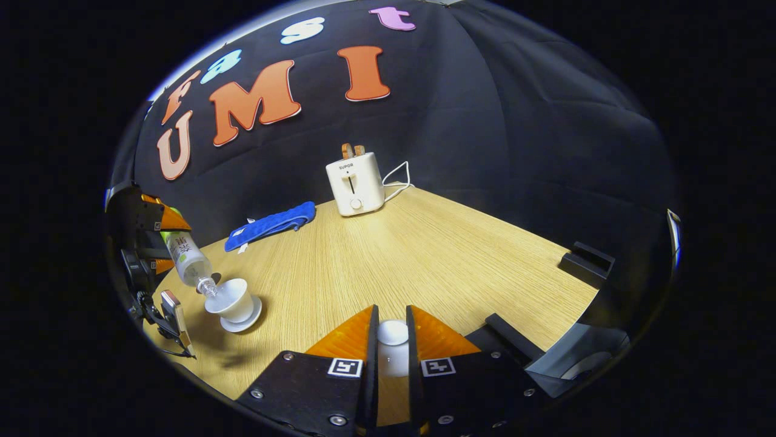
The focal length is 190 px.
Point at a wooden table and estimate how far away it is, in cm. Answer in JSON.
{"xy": [436, 255], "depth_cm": 27.4}
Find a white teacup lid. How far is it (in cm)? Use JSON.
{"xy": [392, 333], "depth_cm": 10.7}
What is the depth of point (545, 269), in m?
0.173
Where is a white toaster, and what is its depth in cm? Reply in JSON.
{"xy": [354, 184], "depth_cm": 51.8}
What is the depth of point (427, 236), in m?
0.338
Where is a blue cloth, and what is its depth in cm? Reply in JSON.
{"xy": [271, 224], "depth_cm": 58.1}
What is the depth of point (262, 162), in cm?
61.0
